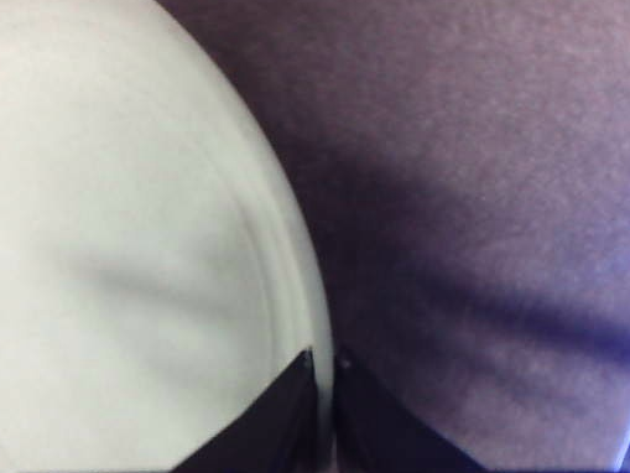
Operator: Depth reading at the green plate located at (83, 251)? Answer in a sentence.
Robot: The distance from the camera to the green plate located at (83, 251) comes out to 17.1cm.
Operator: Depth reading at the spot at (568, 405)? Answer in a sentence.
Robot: The distance from the camera to the spot at (568, 405) comes out to 13.2cm.
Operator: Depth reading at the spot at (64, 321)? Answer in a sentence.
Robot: The distance from the camera to the spot at (64, 321) comes out to 18.0cm.
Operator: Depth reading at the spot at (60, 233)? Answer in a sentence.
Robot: The distance from the camera to the spot at (60, 233) comes out to 17.3cm.
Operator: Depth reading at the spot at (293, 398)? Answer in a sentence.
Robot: The distance from the camera to the spot at (293, 398) comes out to 10.2cm.
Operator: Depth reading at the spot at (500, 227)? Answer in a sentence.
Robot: The distance from the camera to the spot at (500, 227) comes out to 13.4cm.
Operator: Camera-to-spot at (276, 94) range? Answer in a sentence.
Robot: The estimated depth of the spot at (276, 94) from the camera is 15.2cm.
